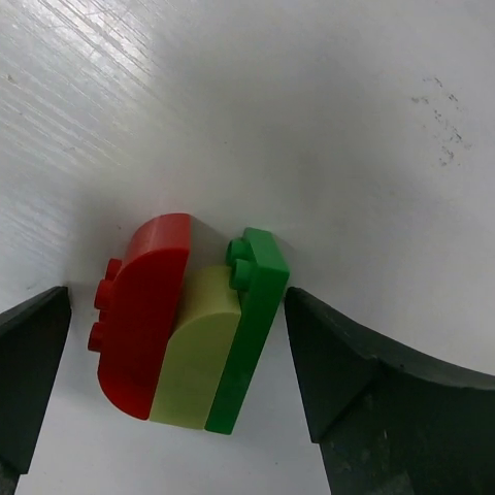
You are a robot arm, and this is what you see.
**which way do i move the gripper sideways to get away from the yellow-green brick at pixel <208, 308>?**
Left.

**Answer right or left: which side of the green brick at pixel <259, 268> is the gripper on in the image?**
Left.

